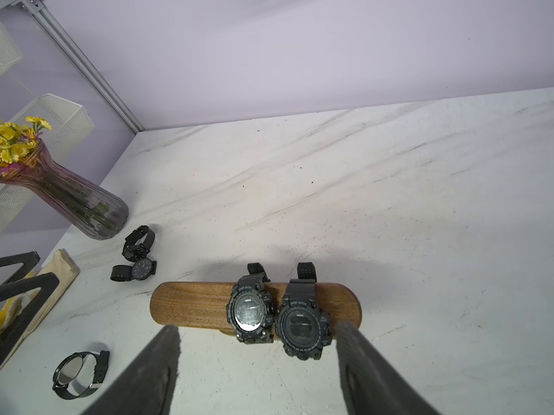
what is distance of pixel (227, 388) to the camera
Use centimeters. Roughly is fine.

30

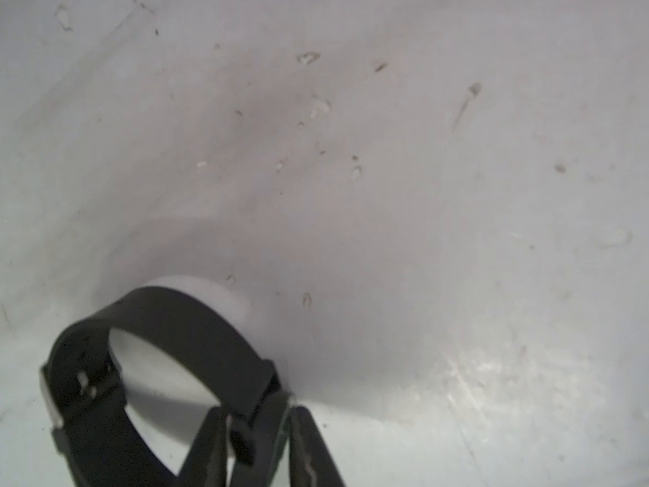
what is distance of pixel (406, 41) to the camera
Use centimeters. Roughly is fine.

8

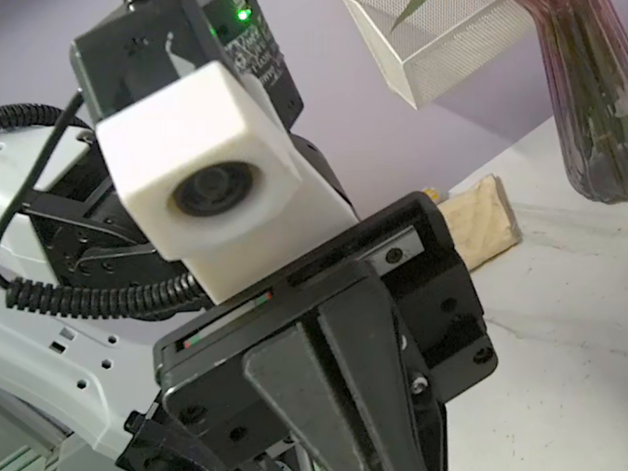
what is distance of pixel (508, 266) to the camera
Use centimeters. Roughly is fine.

57

